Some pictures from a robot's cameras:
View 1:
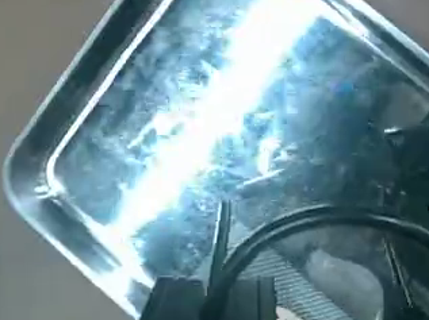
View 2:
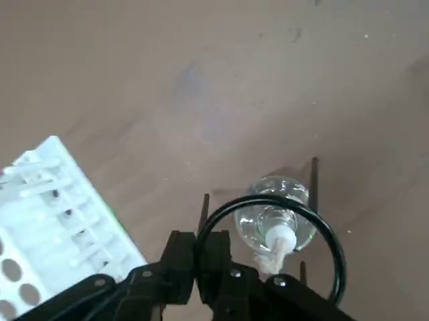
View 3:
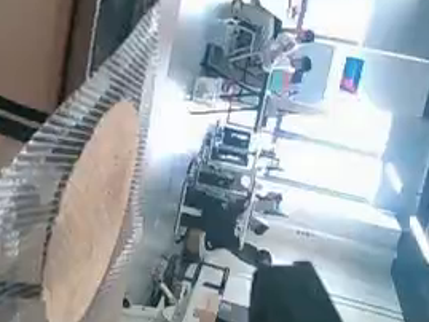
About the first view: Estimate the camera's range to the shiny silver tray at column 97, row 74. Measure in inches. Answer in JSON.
{"value_in": 11.6}
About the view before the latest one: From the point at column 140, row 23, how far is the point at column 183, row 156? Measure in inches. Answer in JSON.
{"value_in": 6.1}
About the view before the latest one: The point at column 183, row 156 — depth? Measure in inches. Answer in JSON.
{"value_in": 11.6}
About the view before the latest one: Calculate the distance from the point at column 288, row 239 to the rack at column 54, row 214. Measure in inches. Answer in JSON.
{"value_in": 11.3}
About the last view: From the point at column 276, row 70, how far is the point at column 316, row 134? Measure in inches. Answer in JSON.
{"value_in": 29.0}
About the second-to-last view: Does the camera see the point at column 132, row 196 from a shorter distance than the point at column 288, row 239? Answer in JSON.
{"value": false}
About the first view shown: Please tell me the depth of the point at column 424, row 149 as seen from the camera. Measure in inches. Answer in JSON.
{"value_in": 10.2}
